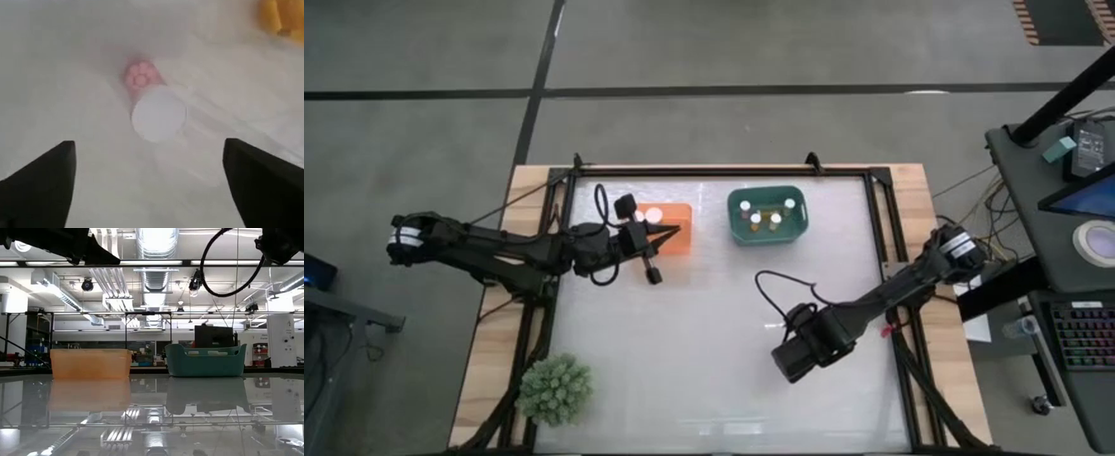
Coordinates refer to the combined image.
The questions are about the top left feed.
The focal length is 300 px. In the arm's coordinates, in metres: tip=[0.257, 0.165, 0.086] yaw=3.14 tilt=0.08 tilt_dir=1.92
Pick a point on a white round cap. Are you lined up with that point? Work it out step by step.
White round cap: pixel (156, 111)
Where the gripper would land: (150, 133)
Error right in the image: about 0.002 m
Error up in the image: about 0.010 m
Image right, in the arm's axes = (cos(yaw), sin(yaw)) = (cos(3.14), sin(3.14)) = (-1.000, 0.002)
Image up, in the arm's axes = (-sin(yaw), cos(yaw)) = (-0.002, -1.000)
Move = error right * image right + error up * image up = 0.002 * (-1.000, 0.002) + 0.010 * (-0.002, -1.000) = (-0.002, -0.010) m
New position = tip + move = (0.257, 0.165) + (-0.002, -0.010) = (0.255, 0.155) m
Distance to move = sqrt((-0.002)^2 + (-0.010)^2) = 0.010 m
Lined up (within 0.02 m)? 0.010 < 0.02, so yes
